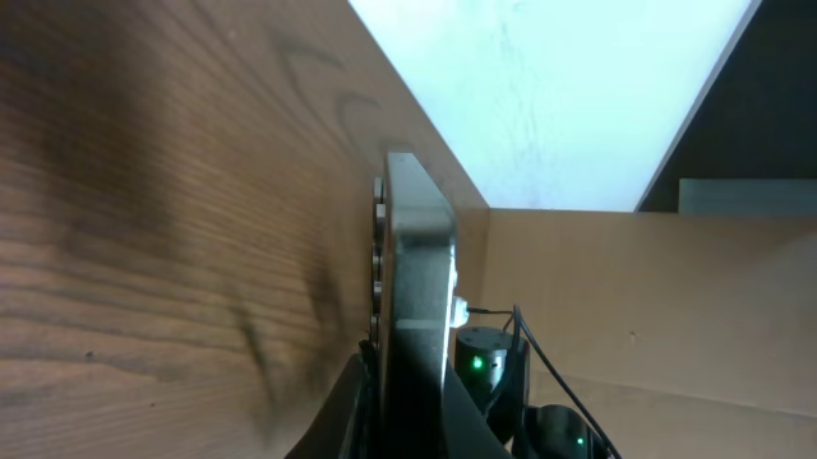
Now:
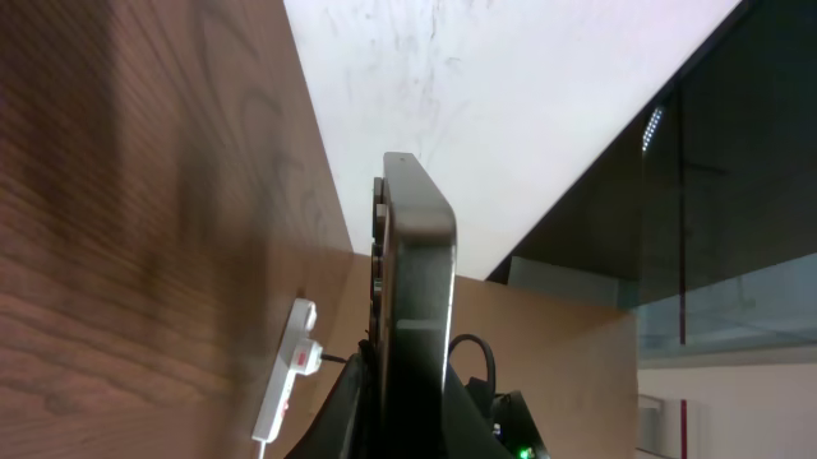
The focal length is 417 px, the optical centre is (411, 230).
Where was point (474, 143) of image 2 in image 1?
[571, 77]
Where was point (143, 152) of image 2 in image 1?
[271, 175]
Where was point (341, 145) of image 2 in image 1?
[444, 114]
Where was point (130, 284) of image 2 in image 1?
[287, 273]
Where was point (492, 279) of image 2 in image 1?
[644, 210]
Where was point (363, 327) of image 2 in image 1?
[511, 277]
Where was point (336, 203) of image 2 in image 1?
[457, 166]
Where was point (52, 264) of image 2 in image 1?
[233, 268]
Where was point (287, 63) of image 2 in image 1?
[372, 58]
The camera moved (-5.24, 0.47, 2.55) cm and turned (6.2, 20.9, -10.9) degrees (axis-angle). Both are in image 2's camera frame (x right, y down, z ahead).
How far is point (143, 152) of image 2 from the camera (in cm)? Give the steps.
In image 1: (271, 175)
Lens distortion: small
Corrected for the turn = (271, 175) rotated by (-6.2, -20.9, 10.9) degrees = (85, 167)
Shift in x = 85 − 143 = -58 px
Pixels from centre = 85 − 411 = -326 px
Depth = (focal length × move right − pixels from centre × move ahead) ÷ shift = (417 × (-5.24) − (-326) × 2.55) ÷ (-58) = (-2185.08 − (-831.3)) ÷ (-58) = -1353.78 ÷ (-58) = 23.3 cm
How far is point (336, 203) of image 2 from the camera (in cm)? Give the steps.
In image 1: (457, 166)
Lens distortion: small
Corrected for the turn = (457, 166) rotated by (-6.2, -20.9, 10.9) degrees = (311, 206)
Shift in x = 311 − 336 = -25 px
Pixels from centre = 311 − 411 = -100 px
Depth = (focal length × move right − pixels from centre × move ahead) ÷ shift = (417 × (-5.24) − (-100) × 2.55) ÷ (-25) = (-2185.08 − (-255)) ÷ (-25) = -1930.08 ÷ (-25) = 77.2 cm
